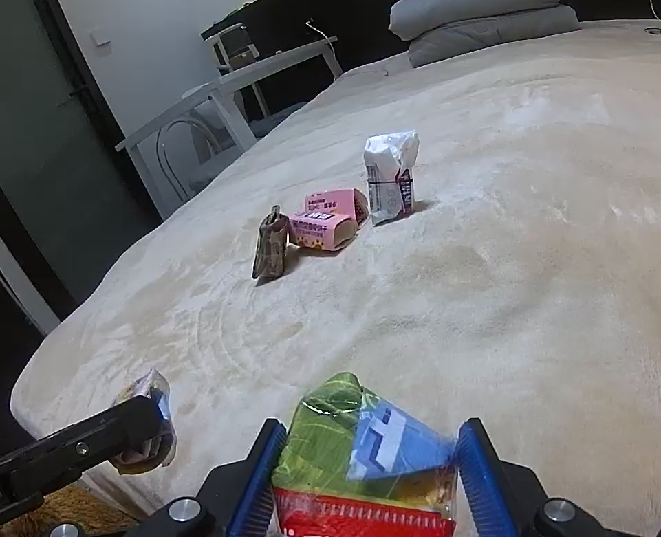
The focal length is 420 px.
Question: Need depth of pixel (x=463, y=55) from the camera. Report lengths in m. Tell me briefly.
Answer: The distance between the lens and pixel (x=463, y=55) is 1.274 m.

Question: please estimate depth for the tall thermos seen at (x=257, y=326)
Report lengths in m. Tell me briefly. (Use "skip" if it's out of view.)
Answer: skip

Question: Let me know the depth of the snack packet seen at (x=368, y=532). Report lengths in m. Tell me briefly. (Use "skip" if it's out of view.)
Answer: The snack packet seen at (x=368, y=532) appears at a camera distance of 0.078 m.

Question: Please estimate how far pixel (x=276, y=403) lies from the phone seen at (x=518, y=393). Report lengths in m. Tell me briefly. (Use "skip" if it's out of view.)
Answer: skip

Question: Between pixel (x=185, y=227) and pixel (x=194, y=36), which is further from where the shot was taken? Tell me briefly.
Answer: For pixel (x=194, y=36) versus pixel (x=185, y=227), the deeper object is pixel (x=194, y=36).

